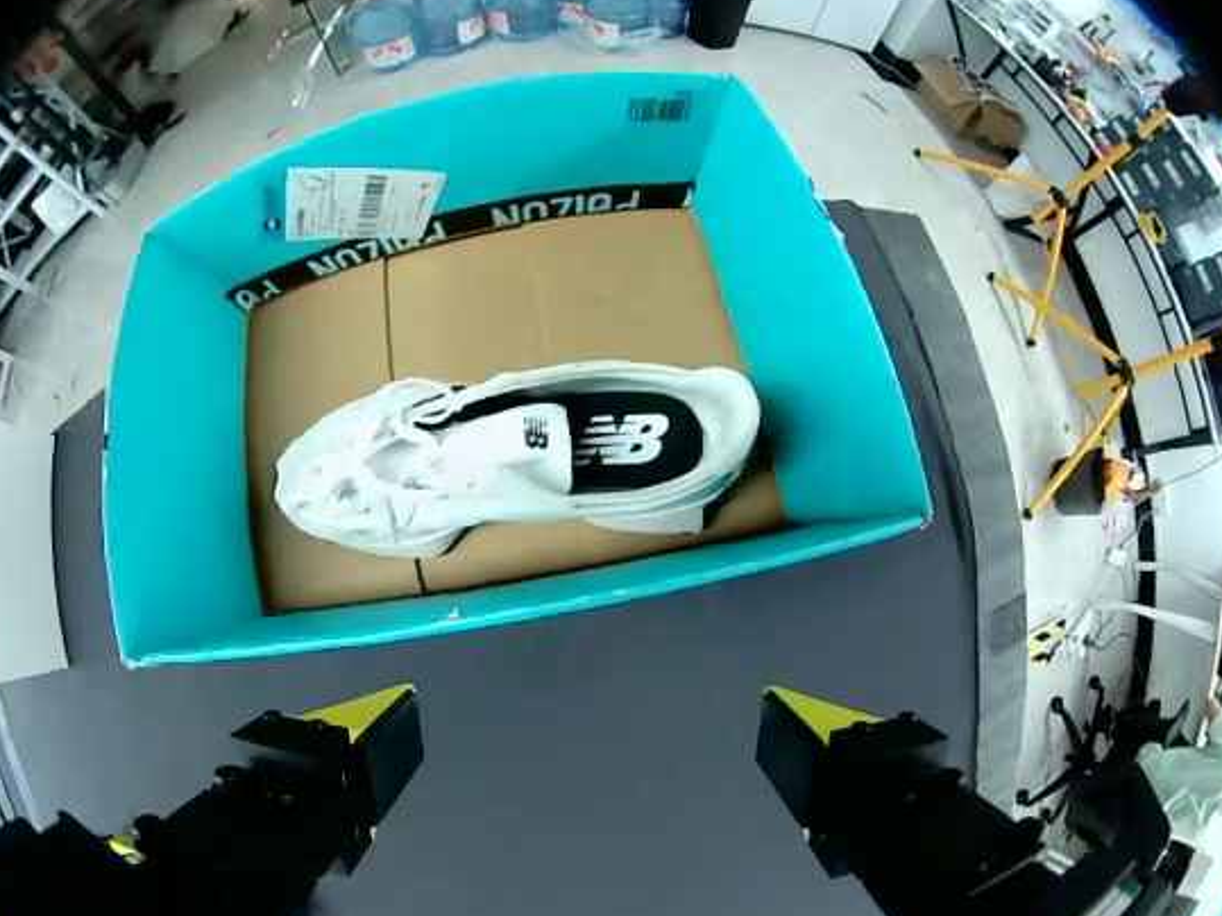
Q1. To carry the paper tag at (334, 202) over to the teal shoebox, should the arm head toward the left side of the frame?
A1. no

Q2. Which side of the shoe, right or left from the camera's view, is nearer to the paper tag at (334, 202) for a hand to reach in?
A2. left

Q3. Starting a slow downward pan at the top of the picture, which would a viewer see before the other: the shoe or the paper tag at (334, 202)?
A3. the paper tag

